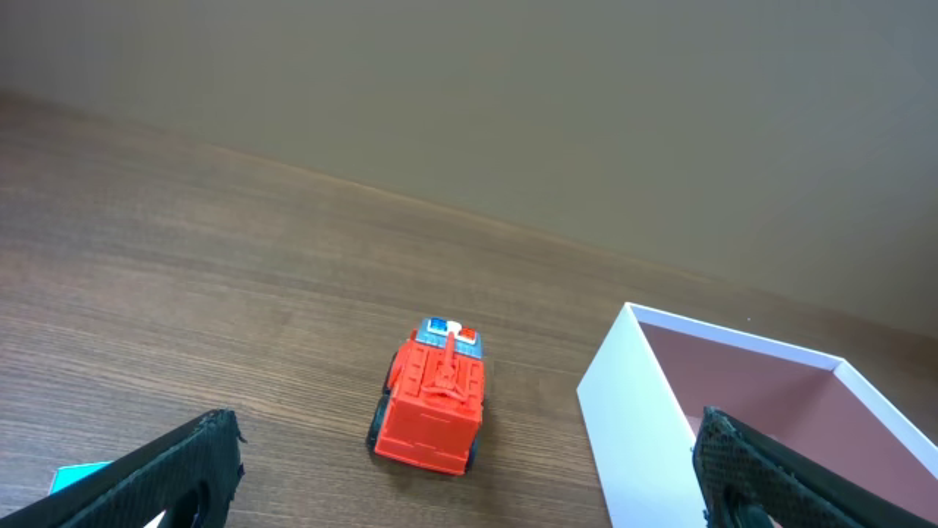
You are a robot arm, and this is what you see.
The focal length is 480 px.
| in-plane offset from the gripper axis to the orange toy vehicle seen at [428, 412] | left by 21 mm / down by 104 mm |
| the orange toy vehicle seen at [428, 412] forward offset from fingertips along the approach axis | 116 mm |
